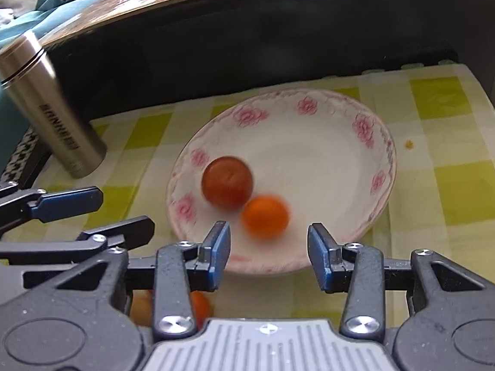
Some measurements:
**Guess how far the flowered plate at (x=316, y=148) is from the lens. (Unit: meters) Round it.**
approximately 0.28 m

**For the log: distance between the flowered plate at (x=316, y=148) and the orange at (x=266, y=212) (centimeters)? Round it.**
approximately 9 cm

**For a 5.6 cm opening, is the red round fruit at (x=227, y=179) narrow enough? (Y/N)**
Y

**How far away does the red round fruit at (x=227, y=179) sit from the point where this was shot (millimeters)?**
approximately 238 mm

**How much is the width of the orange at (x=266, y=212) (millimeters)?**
approximately 33 mm

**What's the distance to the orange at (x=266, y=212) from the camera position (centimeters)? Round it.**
approximately 21 cm

